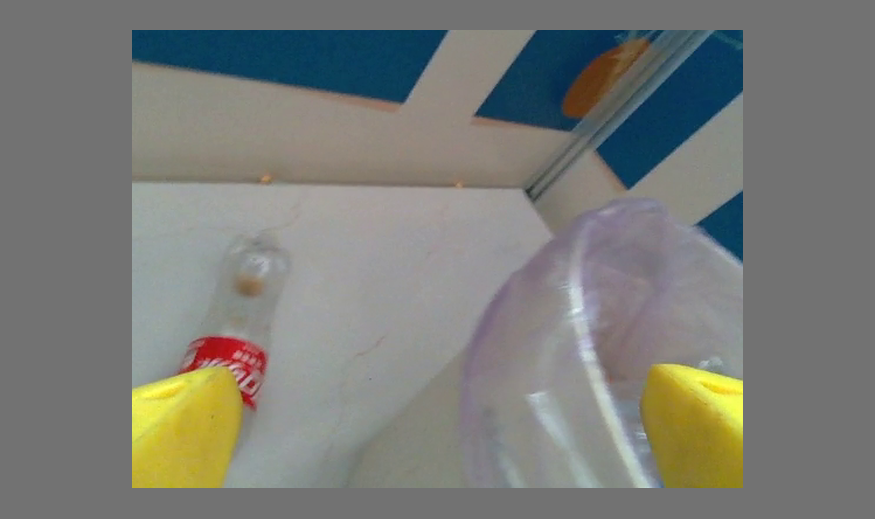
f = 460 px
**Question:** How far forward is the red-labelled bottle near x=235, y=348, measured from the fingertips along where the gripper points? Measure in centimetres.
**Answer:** around 19.8 centimetres

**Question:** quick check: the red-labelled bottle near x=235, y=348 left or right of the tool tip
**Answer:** left

